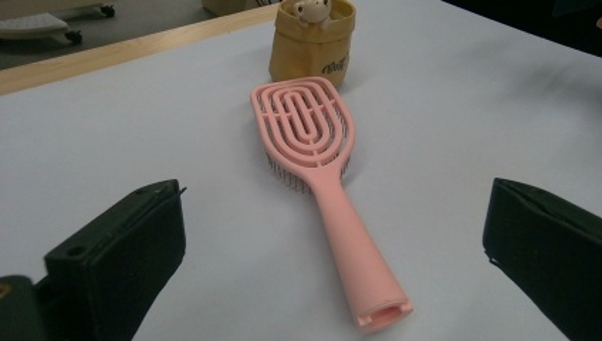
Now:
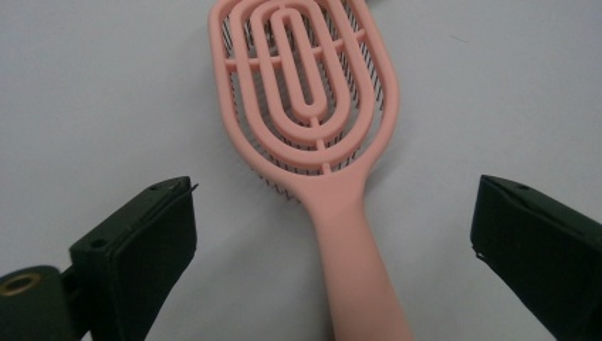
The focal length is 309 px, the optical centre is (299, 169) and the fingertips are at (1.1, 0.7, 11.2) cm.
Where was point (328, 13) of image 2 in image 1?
[315, 93]
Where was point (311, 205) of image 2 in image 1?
[312, 182]
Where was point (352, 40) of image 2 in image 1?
[329, 104]
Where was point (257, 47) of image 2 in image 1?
[278, 109]
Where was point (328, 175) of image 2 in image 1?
[320, 167]
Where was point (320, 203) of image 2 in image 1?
[317, 181]
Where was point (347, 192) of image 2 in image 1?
[332, 175]
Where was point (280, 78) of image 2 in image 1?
[291, 123]
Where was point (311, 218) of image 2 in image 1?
[312, 191]
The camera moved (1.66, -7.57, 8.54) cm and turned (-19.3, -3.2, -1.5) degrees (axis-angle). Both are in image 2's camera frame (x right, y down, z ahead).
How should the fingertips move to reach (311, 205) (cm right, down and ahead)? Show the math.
In image 1: (312, 182)
Lens distortion: small
Corrected for the turn = (312, 182) rotated by (19.3, 3.2, 1.5) degrees = (332, 76)
Disparity in y = 76 − 205 = -129 px
Pixels from centre = 76 − 169 = -93 px
Depth = (focal length × move down − pixels from centre × move ahead) ÷ disparity = (309 × (-7.57) − (-93) × 8.54) ÷ (-129) = (-2339.13 − (-794.22)) ÷ (-129) = -1544.91 ÷ (-129) = 12.0 cm
Right of the camera = (x − centre x) × depth ÷ focal length = (311 − 299) × 12.0 ÷ 309 = 0.5 cm
Down from the camera = (y − centre y) × depth ÷ focal length = (205 − 169) × 12.0 ÷ 309 = 1.4 cm
From the fingertips = (right, down, depth) − fingertips = (0.5, 1.4, 12.0) − (1.1, 0.7, 11.2) = (-0.6, 0.7, 0.8) cm
Would the fingertips close on that exact spot? yes
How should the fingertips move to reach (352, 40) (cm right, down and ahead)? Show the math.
In image 1: (329, 104)
Lens distortion: small
Corrected for the turn = (329, 104) rotated by (19.3, 3.2, 1.5) degrees = (356, -18)
Disparity in y = -18 − 40 = -58 px
Pixels from centre = -18 − 169 = -187 px
Depth = (focal length × move down − pixels from centre × move ahead) ÷ disparity = (309 × (-7.57) − (-187) × 8.54) ÷ (-58) = (-2339.13 − (-1596.98)) ÷ (-58) = -742.15 ÷ (-58) = 12.8 cm
Right of the camera = (x − centre x) × depth ÷ focal length = (352 − 299) × 12.8 ÷ 309 = 2.2 cm
Down from the camera = (y − centre y) × depth ÷ focal length = (40 − 169) × 12.8 ÷ 309 = -5.3 cm
From the fingertips = (right, down, depth) − fingertips = (2.2, -5.3, 12.8) − (1.1, 0.7, 11.2) = (1.1, -6.0, 1.6) cm
Would the fingertips close on that exact spot? no
